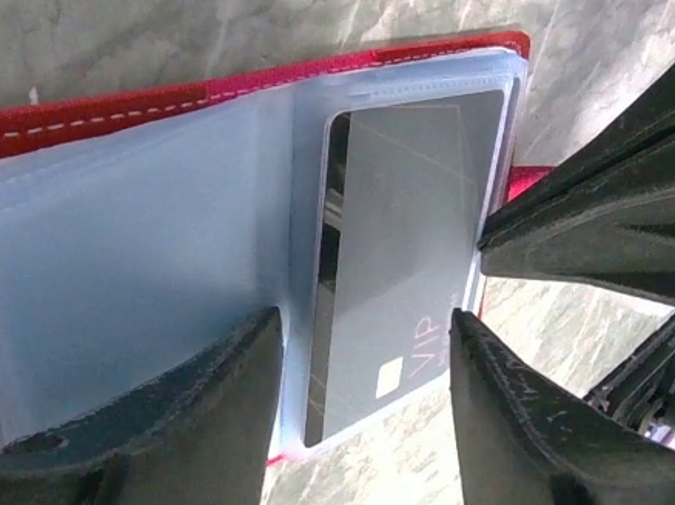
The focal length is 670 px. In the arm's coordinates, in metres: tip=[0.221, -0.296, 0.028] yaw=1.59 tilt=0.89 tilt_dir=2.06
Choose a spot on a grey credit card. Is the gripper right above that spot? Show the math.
Grey credit card: pixel (412, 153)
Where the gripper would land: (350, 313)
Offset right in the picture ≈ 0.019 m
Offset up in the picture ≈ 0.034 m
Picture right, in the arm's axes = (cos(yaw), sin(yaw)) = (cos(1.59), sin(1.59)) = (-0.019, 1.000)
Picture up, in the arm's axes = (-sin(yaw), cos(yaw)) = (-1.000, -0.019)
Move = offset right · picture right + offset up · picture up = 0.019 · (-0.019, 1.000) + 0.034 · (-1.000, -0.019) = (-0.034, 0.018) m
Target = tip + move = (0.221, -0.296) + (-0.034, 0.018) = (0.187, -0.278) m
Distance to move = √((-0.034)² + 0.018²) = 0.038 m
Lined up (within 0.02 m)? 0.038 ≥ 0.02, so no
